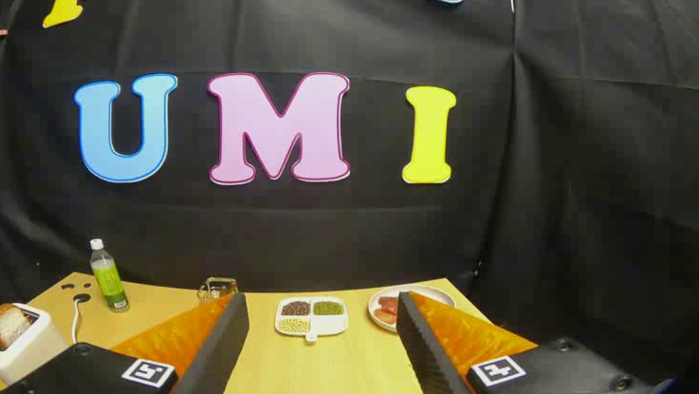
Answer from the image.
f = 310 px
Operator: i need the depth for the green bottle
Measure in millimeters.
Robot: 519 millimetres
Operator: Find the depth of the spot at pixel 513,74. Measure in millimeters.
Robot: 899 millimetres
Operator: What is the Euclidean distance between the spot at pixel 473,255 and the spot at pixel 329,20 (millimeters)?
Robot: 956 millimetres
